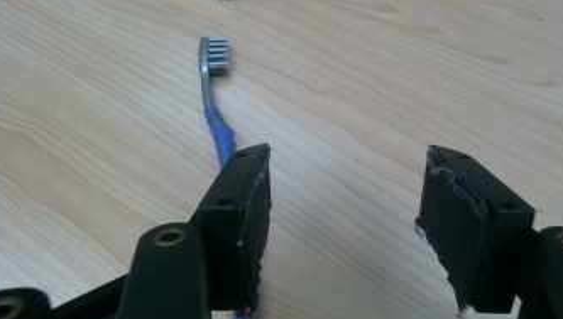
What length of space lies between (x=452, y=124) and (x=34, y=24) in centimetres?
27.5

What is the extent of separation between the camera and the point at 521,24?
0.255 metres

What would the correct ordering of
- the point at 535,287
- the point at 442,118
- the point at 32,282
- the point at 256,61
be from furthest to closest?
the point at 256,61 > the point at 442,118 > the point at 32,282 > the point at 535,287

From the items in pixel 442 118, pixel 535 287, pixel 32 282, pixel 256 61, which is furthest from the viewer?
pixel 256 61

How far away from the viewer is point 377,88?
0.227 m

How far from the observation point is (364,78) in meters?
0.231

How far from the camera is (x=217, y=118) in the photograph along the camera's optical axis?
0.205 meters

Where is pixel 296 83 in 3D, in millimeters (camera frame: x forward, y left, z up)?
(229, -10, 47)

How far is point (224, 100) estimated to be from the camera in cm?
22.2

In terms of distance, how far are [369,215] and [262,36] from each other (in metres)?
0.139

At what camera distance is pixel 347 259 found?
17.8cm

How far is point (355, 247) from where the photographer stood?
0.181 m

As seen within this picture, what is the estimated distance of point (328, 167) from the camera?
0.660 ft

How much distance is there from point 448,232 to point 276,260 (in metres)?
0.108

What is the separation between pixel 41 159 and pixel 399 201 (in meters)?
0.192

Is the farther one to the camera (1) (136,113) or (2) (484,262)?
(1) (136,113)

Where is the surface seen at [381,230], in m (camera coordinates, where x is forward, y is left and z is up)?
(0.184, -0.051, -0.036)

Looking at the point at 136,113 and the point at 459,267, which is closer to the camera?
the point at 459,267

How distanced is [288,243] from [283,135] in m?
0.062

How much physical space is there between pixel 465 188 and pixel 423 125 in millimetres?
145

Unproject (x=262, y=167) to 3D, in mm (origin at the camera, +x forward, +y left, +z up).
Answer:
(97, 5, -2)

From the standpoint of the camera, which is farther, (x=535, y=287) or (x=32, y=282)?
(x=32, y=282)

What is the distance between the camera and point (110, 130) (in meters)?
0.213
